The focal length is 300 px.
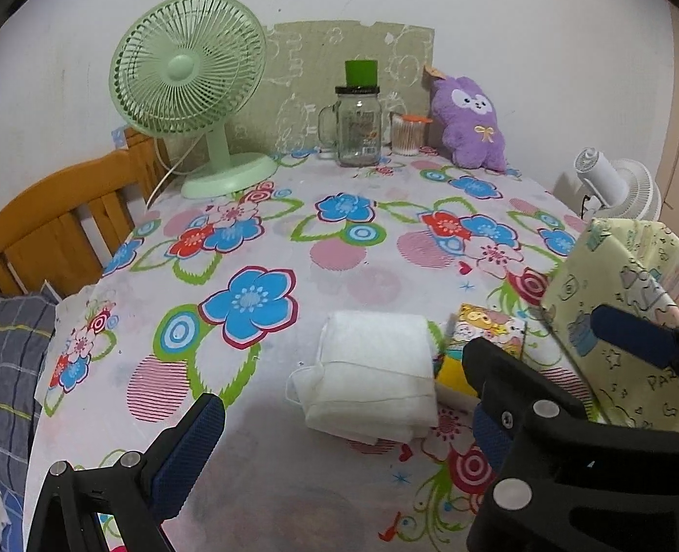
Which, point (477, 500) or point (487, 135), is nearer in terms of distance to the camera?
point (477, 500)

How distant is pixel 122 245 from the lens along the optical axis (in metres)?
0.342

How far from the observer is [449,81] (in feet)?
1.585

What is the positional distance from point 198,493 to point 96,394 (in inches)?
5.05

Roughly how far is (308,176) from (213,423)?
41.6 centimetres

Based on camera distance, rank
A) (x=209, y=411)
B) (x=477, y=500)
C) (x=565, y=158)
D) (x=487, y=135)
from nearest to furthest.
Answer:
(x=209, y=411) < (x=477, y=500) < (x=487, y=135) < (x=565, y=158)

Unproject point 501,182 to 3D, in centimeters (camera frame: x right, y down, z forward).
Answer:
(27.8, -17.0, 45.0)

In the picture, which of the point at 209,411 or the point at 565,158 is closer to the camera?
the point at 209,411

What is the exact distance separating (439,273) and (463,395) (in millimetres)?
134

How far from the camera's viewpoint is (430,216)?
34.2 cm

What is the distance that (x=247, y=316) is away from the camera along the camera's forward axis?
22.7 centimetres

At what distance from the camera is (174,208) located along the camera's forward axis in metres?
0.410

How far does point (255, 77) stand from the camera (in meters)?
0.326

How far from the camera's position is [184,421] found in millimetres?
83

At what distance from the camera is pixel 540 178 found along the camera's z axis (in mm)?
681

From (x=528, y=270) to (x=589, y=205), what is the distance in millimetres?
579

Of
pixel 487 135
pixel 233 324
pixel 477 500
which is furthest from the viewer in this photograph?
pixel 487 135

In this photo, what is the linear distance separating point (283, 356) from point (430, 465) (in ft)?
0.389

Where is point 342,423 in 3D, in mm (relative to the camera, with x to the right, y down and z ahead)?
(1, 73, 138)

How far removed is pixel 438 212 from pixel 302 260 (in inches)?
7.10

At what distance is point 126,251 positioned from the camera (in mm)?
329

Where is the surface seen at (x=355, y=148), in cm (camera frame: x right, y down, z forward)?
(2.4, -20.8, 45.8)

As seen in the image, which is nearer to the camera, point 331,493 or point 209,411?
point 209,411
